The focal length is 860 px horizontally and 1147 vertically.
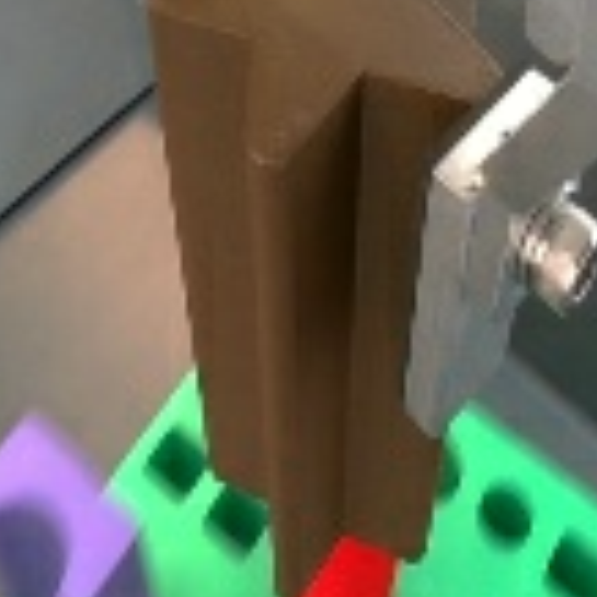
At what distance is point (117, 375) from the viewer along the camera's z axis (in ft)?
1.688

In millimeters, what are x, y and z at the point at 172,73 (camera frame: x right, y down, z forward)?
(-19, -25, 133)

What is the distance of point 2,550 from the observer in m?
0.316

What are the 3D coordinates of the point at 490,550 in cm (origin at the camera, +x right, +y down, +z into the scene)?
(9.3, 9.2, 40.8)

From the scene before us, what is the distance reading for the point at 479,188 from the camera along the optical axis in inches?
4.09

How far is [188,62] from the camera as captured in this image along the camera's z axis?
13.1 centimetres

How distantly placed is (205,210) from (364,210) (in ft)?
0.091

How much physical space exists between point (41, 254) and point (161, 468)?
0.568 ft

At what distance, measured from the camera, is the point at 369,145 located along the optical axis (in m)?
0.126

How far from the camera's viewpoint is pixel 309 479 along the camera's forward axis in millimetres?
157

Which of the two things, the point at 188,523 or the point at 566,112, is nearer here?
the point at 566,112

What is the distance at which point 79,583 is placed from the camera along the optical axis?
11.29 inches

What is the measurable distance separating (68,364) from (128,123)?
6.41 inches

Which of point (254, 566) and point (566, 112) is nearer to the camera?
point (566, 112)

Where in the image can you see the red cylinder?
(331,588)

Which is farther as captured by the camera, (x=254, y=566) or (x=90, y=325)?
(x=90, y=325)

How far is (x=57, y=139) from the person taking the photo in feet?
1.959

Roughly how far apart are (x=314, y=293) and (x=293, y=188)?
0.019m
